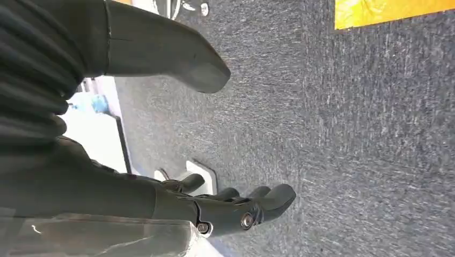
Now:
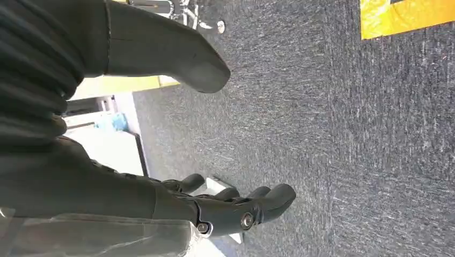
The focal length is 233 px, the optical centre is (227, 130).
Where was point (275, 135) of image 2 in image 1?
[253, 119]
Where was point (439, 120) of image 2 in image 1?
[396, 107]
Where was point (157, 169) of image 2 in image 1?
[138, 153]
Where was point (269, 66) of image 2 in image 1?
[249, 51]
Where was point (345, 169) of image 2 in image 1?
[314, 153]
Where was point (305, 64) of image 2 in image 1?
[283, 51]
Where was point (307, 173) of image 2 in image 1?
[280, 156]
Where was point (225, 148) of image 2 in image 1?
[205, 131]
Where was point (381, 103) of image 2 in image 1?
[349, 91]
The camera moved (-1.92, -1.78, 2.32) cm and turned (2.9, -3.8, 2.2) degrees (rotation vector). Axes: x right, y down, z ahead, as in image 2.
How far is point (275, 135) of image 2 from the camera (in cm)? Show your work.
In image 1: (253, 119)
Lens distortion: small
Corrected for the turn = (253, 119) rotated by (-2.9, 3.8, -2.2) degrees = (269, 129)
Parallax in x = 269 - 275 = -6 px, too small to triangulate
Depth ≈ 80.2 cm
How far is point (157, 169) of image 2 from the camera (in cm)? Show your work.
In image 1: (138, 153)
Lens distortion: small
Corrected for the turn = (138, 153) rotated by (-2.9, 3.8, -2.2) degrees = (156, 167)
Parallax in y = 167 - 169 = -2 px, too small to triangulate
Depth ≈ 204.2 cm
